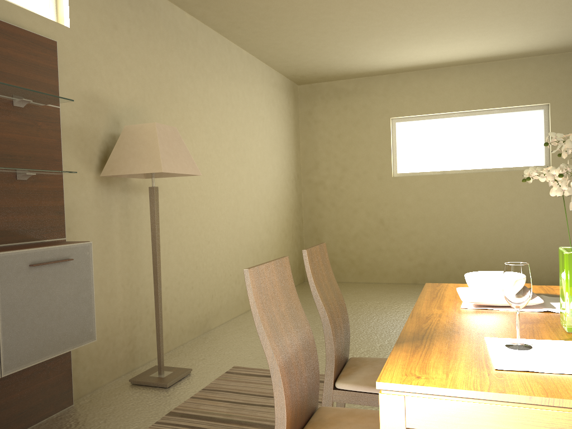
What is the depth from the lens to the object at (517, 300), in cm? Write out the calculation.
Edges: (517, 261), (517, 350)
Real size across the view ≈ 24.3 cm
Size in pixels = 350 - 261 = 89 px
Focal length ≈ 500 px
Distance = focal length × real size / size in pixels = 500 × 24.3 / 89 = 136.5 cm
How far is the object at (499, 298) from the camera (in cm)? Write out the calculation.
Edges: (458, 294), (543, 302)
Real size across the view ≈ 33.4 cm
Size in pixels = √((543 - 458)² + (302 - 294)²) = 85 px
Distance = focal length × real size / size in pixels = 500 × 33.4 / 85 = 196.5 cm
